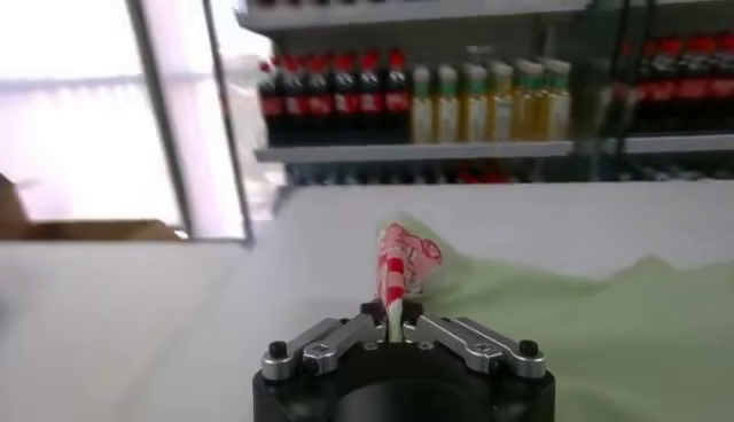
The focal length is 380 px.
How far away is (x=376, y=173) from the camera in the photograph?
1.320m

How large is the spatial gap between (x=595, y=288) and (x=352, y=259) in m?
0.218

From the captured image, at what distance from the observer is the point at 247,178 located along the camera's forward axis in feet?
5.770

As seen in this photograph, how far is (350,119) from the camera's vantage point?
3.494 ft

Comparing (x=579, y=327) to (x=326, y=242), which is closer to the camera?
(x=579, y=327)

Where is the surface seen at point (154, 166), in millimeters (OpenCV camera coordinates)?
(-1085, -256, 1918)

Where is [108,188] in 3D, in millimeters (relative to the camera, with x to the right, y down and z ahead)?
(-1377, -151, 1998)

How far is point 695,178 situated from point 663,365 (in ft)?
3.967

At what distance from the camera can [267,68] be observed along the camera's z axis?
1.048 meters

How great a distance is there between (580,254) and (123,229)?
2.150m

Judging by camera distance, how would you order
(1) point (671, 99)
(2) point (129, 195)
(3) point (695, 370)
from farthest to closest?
(2) point (129, 195) → (1) point (671, 99) → (3) point (695, 370)

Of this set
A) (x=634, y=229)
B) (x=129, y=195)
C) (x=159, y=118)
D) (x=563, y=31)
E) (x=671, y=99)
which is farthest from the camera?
(x=129, y=195)

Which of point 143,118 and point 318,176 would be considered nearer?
point 318,176

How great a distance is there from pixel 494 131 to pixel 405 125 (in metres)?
0.247

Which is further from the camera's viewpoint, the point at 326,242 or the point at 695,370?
the point at 326,242

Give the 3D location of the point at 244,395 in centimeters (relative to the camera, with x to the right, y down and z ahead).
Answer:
(-7.8, 11.3, 24.0)

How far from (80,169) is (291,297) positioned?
2.195 meters

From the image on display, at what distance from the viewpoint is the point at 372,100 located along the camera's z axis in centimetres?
103.6

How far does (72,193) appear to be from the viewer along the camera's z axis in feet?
6.635

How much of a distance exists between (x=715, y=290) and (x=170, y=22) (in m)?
1.963

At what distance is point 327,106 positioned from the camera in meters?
1.049

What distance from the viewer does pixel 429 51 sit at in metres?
1.278

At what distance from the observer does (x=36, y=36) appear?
170.6 centimetres
